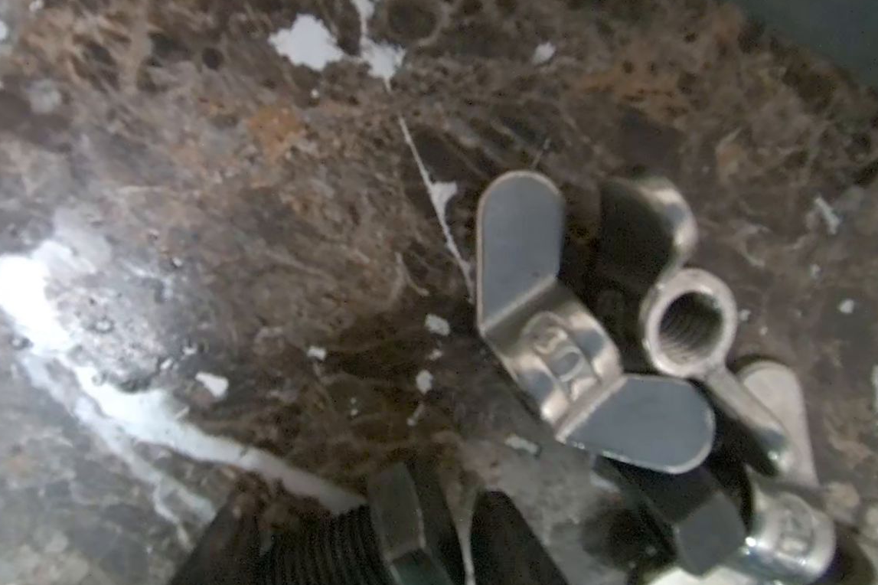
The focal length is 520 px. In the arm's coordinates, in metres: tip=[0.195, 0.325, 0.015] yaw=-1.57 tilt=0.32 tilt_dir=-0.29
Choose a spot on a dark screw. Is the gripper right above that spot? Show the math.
Dark screw: pixel (354, 557)
Going straight down, the gripper lands at: (363, 524)
Gap right in the picture ≈ -0.002 m
Gap up in the picture ≈ 0.000 m
Picture right, in the arm's axes = (cos(yaw), sin(yaw)) = (cos(-1.57), sin(-1.57)) = (0.001, -1.000)
Picture up, in the arm's axes = (-sin(yaw), cos(yaw)) = (1.000, 0.001)
Move = gap right × picture right + gap up × picture up = -0.002 × (0.001, -1.000) + 0.000 × (1.000, 0.001) = (0.000, 0.002) m
Goal = tip + move = (0.195, 0.325) + (0.000, 0.002) = (0.195, 0.327) m
Length of the move = √(0.000² + 0.002²) = 0.002 m
Lined up (within 0.02 m)? 0.002 < 0.02, so yes
